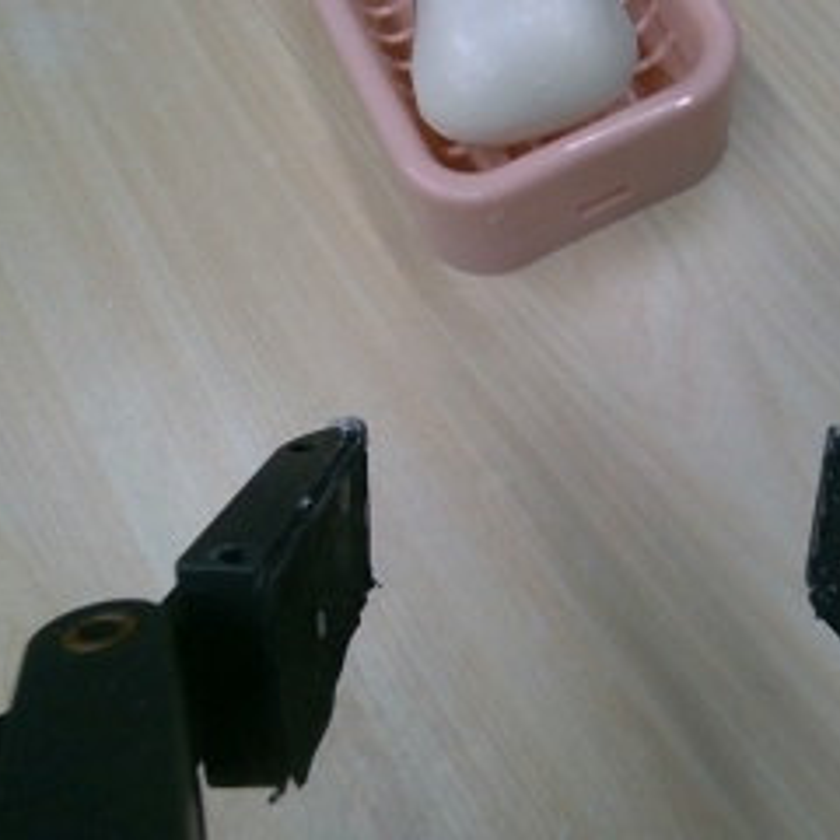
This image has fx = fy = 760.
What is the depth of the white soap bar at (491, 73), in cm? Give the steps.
True span ≈ 4.8 cm
Edges: (414, 73), (631, 73)
Apparent span = 631 - 414 = 217 px
Distance from the camera = focal length · true span / apparent span = 760 · 4.8 / 217 = 16.8 cm
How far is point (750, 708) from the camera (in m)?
0.17
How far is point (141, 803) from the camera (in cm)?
4.9
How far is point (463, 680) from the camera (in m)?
0.17
